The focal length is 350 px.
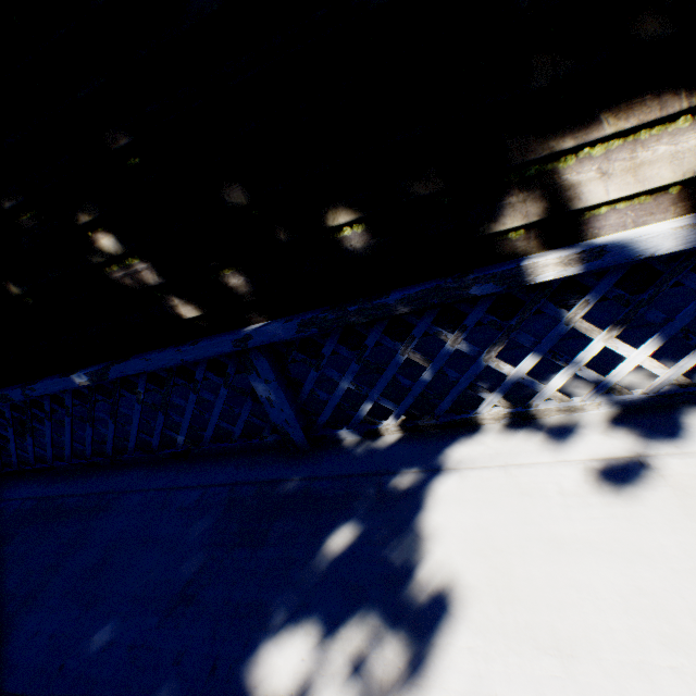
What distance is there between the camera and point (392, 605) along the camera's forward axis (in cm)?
153

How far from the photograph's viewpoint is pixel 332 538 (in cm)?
192

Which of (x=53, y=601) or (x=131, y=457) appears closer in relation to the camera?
(x=53, y=601)

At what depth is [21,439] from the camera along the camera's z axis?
3.65m

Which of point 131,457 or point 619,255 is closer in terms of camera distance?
point 619,255

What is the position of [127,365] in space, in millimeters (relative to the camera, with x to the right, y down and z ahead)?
(-1561, 127, 2467)

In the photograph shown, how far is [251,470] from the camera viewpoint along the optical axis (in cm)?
267

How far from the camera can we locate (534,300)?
6.06ft

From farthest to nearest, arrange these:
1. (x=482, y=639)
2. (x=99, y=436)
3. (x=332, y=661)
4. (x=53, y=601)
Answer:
(x=99, y=436), (x=53, y=601), (x=332, y=661), (x=482, y=639)

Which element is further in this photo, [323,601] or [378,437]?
[378,437]

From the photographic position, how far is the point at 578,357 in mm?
1948

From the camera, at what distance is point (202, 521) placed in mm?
2365

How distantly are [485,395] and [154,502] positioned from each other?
259cm

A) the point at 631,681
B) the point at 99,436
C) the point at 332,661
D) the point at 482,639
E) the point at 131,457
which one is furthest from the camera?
the point at 99,436

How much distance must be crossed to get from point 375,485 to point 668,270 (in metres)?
1.89

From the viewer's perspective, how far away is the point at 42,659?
6.11ft

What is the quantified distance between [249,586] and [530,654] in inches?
52.0

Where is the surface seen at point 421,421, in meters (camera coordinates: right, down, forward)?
(0.51, 0.51, 2.40)

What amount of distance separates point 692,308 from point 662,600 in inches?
51.9

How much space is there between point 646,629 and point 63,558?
11.1ft

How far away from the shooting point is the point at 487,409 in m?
2.24

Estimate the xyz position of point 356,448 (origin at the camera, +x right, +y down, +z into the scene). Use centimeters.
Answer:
(6, 72, 249)

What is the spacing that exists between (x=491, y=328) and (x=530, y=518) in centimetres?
201
